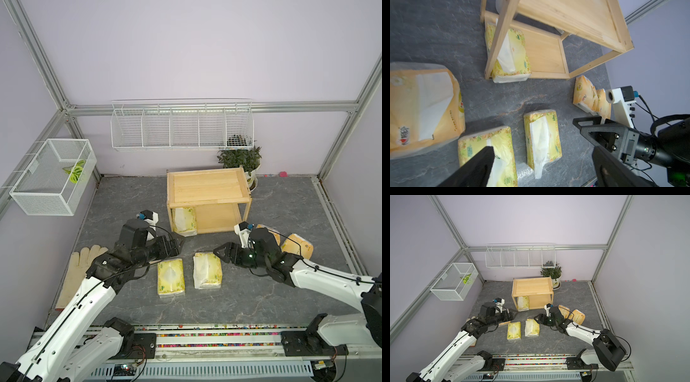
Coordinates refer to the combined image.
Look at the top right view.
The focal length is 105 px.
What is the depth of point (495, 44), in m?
0.163
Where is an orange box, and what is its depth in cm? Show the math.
Position in the image: (422, 103)
Endpoints: (427, 63), (427, 151)
Span in the image = 151 - 63 = 88 px
True span ≈ 14.5 cm
Distance = focal length · true span / span in the image = 105 · 14.5 / 88 = 17.3 cm
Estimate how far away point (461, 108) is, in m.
0.216
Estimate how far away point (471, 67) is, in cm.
26.5
